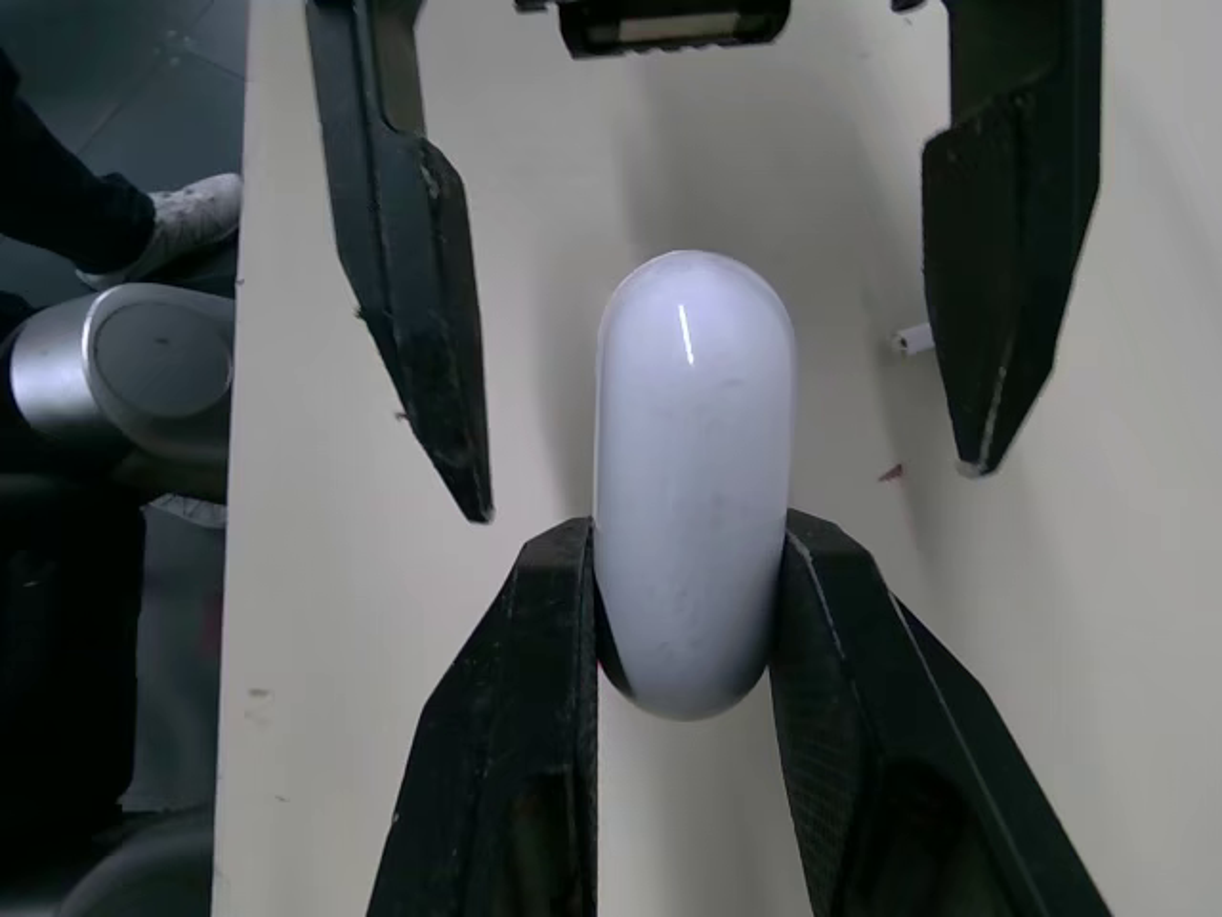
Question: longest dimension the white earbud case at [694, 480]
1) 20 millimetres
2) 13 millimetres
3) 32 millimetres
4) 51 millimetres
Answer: 4)

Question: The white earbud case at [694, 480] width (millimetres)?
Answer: 20 millimetres

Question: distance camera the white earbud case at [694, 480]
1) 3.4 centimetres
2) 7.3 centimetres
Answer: 2)

